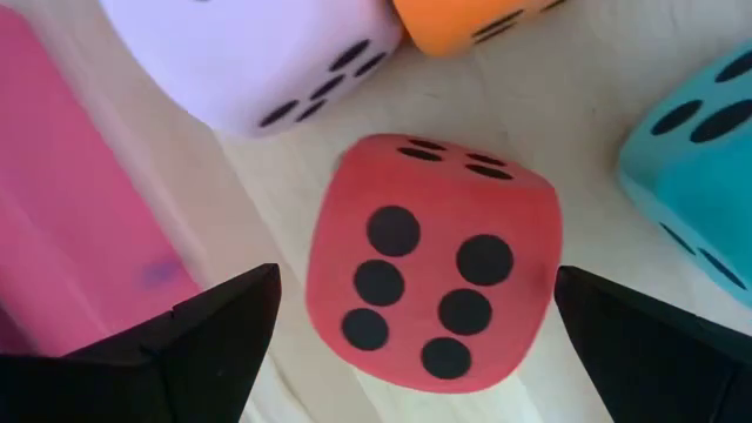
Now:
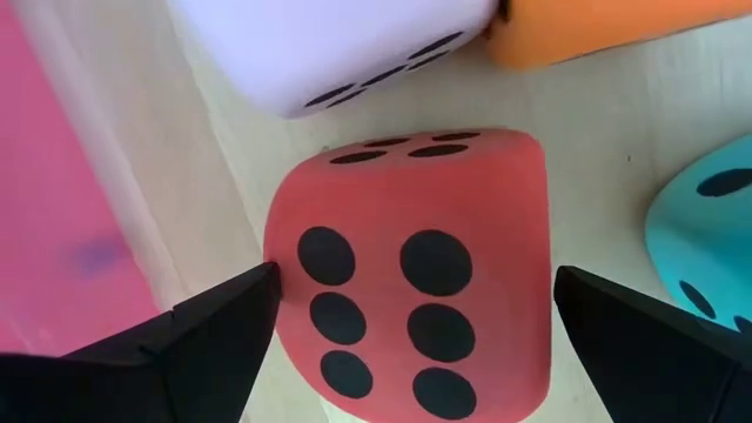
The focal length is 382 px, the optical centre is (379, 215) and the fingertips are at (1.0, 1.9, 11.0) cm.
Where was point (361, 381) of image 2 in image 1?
[376, 337]
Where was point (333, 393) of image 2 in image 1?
[344, 343]
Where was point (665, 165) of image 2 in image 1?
[634, 110]
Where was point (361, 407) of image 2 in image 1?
[365, 358]
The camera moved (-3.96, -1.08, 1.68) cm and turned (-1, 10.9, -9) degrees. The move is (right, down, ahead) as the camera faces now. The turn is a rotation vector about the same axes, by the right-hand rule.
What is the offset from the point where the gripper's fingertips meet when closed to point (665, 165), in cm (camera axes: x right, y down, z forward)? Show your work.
In image 1: (634, 110)
Lens distortion: small
Without the rotation = (634, 110) rotated by (1, -10.9, 9) degrees = (553, 146)
Parallax in x = 553 - 665 = -112 px
Pixels from centre = 553 - 379 = 174 px
Depth = (focal length * move right - pixels from centre * move ahead) / parallax = (382 * (-3.96) - 174 * 1.68) / (-112) = (-1512.72 - 292.32) / (-112) = -1805.04 / (-112) = 16.1 cm
Right of the camera ≈ 12.2 cm
Down from the camera ≈ -2.2 cm
From the fingertips = (right, down, depth) - fingertips = (12.2, -2.2, 16.1) - (1.0, 1.9, 11.0) = (11.2, -4.1, 5.1) cm
If I closed now, would that point be between the fingertips? no
